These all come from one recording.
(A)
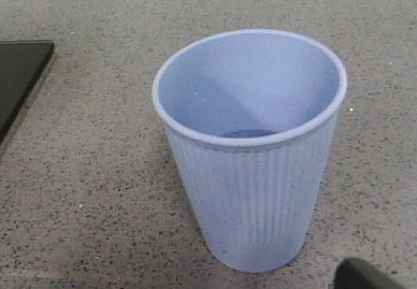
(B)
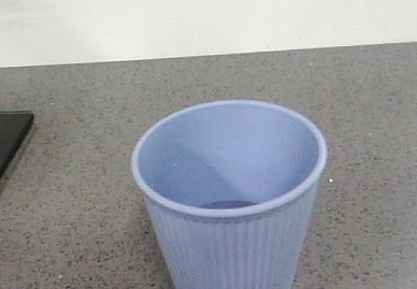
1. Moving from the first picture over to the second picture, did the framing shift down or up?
Up
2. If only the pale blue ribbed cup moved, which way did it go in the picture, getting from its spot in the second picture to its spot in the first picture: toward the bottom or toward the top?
Toward the top
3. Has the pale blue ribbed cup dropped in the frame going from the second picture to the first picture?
No
